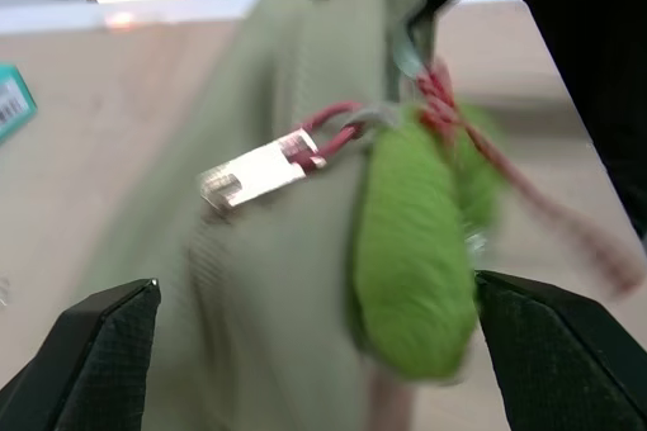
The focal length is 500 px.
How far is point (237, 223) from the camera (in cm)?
10.0
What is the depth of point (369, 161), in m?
0.11
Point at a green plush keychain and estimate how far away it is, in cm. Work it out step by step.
Pixel: (430, 192)
Edges: (357, 232), (465, 253)
Apparent size = sqrt((465 - 357)**2 + (253 - 232)**2) = 110 px
Physical size ~ 2.1 cm
Distance from the camera = focal length * physical size / apparent size = 500 * 2.1 / 110 = 9.5 cm
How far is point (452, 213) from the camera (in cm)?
9.9
